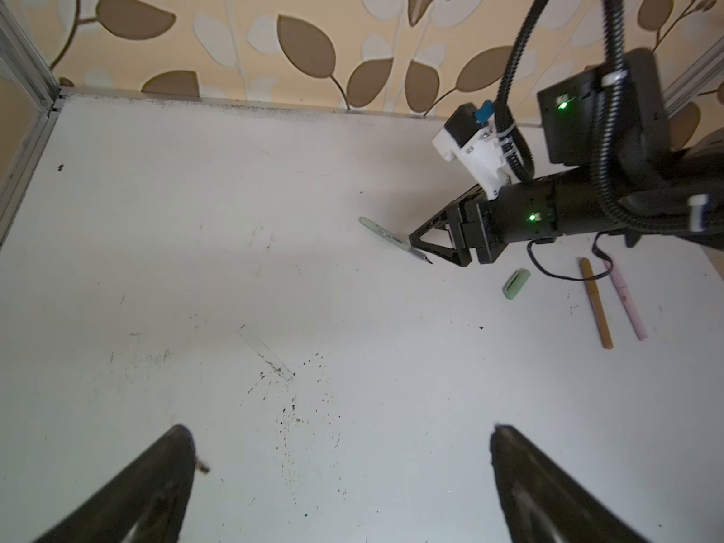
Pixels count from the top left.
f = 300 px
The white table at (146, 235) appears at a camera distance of 383 mm.
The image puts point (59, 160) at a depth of 407 mm.
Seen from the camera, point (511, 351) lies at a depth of 417 mm.
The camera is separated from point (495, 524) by 325 mm.
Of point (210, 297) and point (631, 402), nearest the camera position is point (210, 297).
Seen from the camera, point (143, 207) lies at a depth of 400 mm.
